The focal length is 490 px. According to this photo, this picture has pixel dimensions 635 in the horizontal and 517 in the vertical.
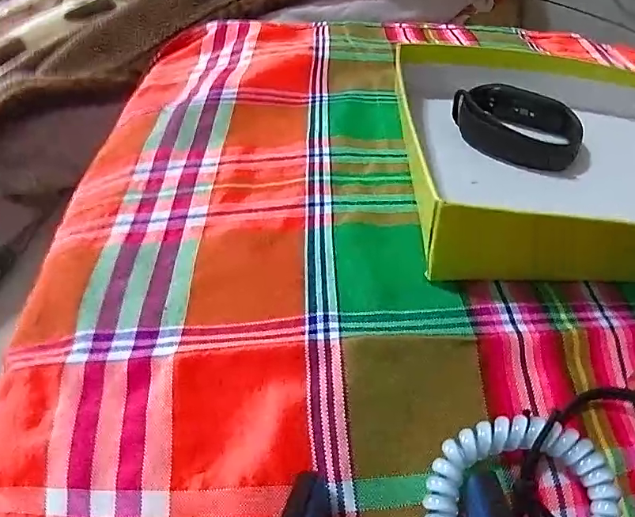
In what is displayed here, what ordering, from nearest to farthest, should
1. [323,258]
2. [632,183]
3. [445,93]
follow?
[323,258] < [632,183] < [445,93]

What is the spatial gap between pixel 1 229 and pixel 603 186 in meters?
0.414

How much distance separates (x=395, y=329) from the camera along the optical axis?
150 mm

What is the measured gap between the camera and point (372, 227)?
187mm

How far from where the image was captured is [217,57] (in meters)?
0.321

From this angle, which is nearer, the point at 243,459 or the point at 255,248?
the point at 243,459

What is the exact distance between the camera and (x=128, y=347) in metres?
0.153

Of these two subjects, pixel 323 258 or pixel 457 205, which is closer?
pixel 457 205

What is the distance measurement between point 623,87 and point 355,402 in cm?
25.6

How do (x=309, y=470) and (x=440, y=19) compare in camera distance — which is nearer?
(x=309, y=470)

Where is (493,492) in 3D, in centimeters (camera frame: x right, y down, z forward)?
(4.0, 5.2, 9.6)

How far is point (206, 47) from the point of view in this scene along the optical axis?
33.3cm

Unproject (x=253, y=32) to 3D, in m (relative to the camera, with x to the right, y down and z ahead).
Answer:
(-0.052, -0.170, 0.335)

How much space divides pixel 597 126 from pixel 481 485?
22.9cm

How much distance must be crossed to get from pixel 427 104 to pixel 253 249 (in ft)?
0.446

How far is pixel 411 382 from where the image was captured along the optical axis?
136 mm

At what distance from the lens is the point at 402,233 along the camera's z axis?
18.4 centimetres

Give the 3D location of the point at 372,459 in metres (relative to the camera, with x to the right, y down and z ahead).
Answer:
(0.014, 0.053, 0.121)

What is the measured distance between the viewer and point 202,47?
13.14 inches

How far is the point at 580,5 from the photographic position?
0.745 metres

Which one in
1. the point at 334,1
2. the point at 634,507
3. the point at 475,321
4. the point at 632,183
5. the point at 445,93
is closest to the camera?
the point at 634,507

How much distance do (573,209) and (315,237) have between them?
11.0 centimetres
